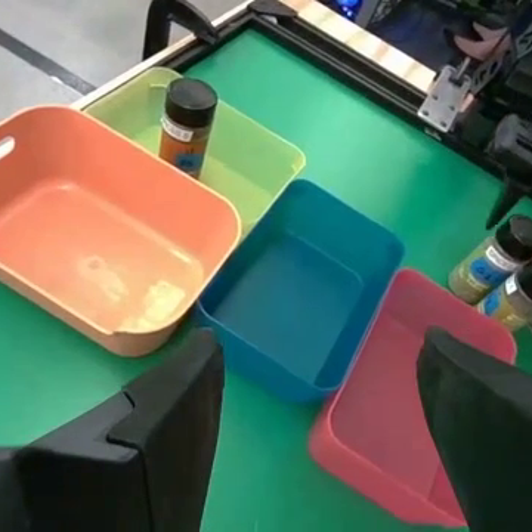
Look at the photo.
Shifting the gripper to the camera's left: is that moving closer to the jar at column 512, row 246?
no
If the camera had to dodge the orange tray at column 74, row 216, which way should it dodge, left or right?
right
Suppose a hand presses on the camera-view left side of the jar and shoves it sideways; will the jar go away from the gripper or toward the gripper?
away from the gripper
